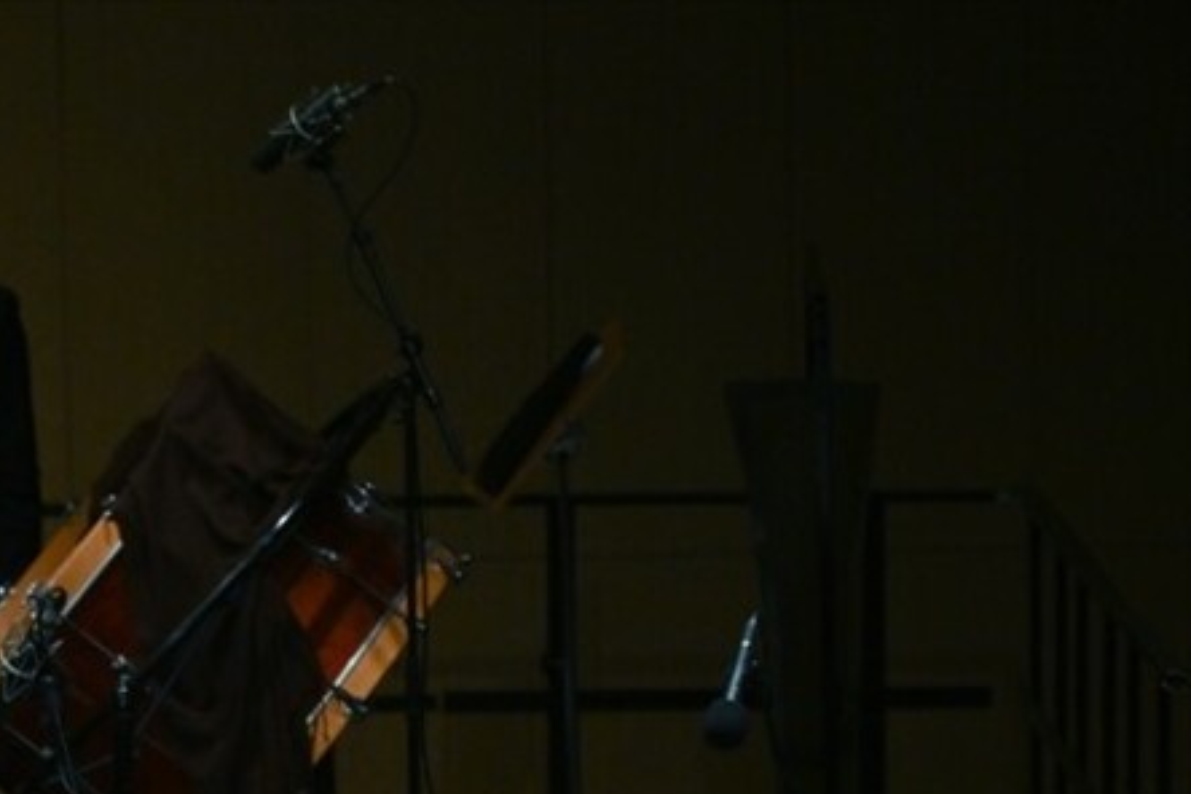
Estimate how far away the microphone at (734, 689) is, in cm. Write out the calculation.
Edges: (751, 610), (732, 749)
Physical size across the view ≈ 22.5 cm
Size in pixels = √((751 − 732)² + (749 − 610)²) = 140 px
Focal length ≈ 10620 px
Depth = focal length × physical size ÷ size in pixels = 10620 × 22.5 ÷ 140 = 1706.8 cm
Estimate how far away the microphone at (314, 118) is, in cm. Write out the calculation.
Edges: (253, 166), (392, 81)
Physical size across the view ≈ 26.3 cm
Size in pixels = √((392 − 253)² + (166 − 81)²) = 163 px
Depth = focal length × physical size ÷ size in pixels = 10620 × 26.3 ÷ 163 = 1713.5 cm
